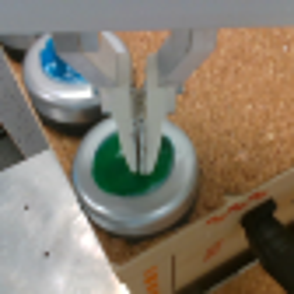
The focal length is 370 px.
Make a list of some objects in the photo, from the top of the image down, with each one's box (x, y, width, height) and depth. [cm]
- silver round push light: [24, 35, 78, 91]; 21.2 cm
- silver round push light: [74, 119, 126, 119]; 18.0 cm
- metal plate: [0, 150, 130, 144]; 64.7 cm
- black plastic part: [242, 200, 52, 94]; 26.4 cm

